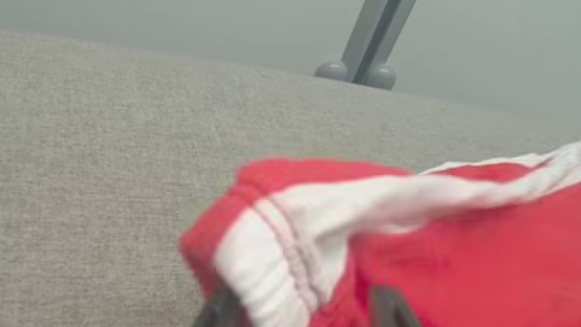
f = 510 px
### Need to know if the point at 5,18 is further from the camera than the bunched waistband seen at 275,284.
Yes

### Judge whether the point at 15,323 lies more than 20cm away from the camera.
No

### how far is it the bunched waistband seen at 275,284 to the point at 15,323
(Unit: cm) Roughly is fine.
About 8cm

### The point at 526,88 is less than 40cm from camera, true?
No

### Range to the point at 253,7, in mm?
About 577mm

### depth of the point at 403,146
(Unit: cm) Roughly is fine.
About 28cm

